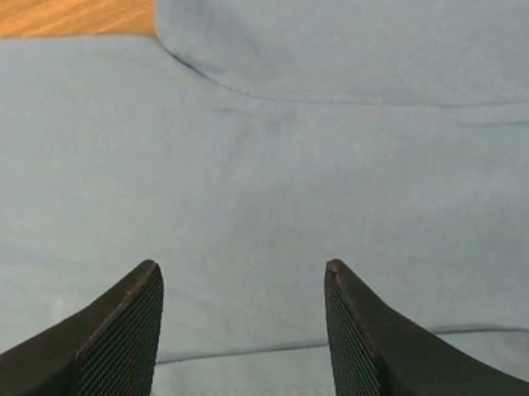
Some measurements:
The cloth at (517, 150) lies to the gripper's right.
